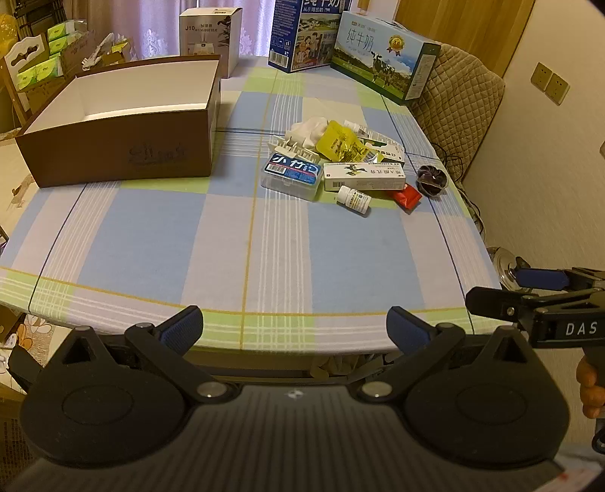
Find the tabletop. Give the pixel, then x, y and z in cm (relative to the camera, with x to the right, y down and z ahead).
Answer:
[188,242], at (-12.8, 0.4, 32.1)

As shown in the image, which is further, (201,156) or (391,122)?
(391,122)

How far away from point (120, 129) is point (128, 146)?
3.0 centimetres

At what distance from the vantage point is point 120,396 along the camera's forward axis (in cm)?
4.9

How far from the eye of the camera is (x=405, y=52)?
1.801ft

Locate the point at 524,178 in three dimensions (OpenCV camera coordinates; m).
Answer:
(0.758, -0.202, 0.692)

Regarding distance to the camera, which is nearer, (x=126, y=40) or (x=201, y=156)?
(x=201, y=156)

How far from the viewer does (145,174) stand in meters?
0.366

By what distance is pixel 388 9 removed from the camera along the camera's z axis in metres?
0.648

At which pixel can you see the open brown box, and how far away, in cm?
[121,124], 29.1 cm

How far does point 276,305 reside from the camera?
0.291 m

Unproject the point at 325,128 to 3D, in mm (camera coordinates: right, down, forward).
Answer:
(47, -178, 427)

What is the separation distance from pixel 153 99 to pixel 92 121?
0.818 feet

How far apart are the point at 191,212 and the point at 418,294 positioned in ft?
1.008

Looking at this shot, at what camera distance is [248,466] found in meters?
0.037

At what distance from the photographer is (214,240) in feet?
1.082

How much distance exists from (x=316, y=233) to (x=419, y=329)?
0.872ft

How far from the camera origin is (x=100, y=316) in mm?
243

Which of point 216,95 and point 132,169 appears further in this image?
point 216,95
